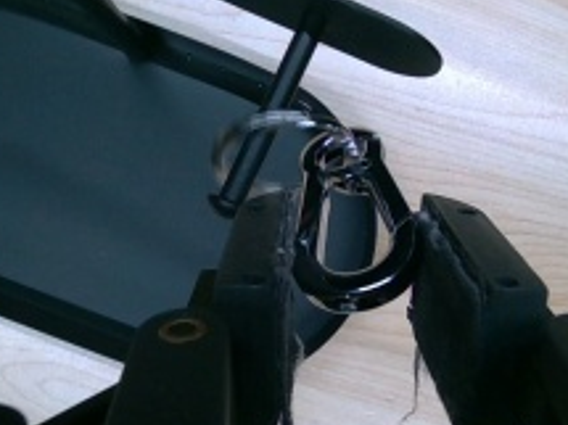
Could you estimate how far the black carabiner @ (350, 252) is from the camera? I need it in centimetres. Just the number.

29.3

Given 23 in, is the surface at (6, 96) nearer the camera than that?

Yes.

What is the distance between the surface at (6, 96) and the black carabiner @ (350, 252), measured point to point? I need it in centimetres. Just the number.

19.6

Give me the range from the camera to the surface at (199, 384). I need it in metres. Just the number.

0.063

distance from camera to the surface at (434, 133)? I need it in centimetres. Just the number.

30.2

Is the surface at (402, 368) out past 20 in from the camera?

No.

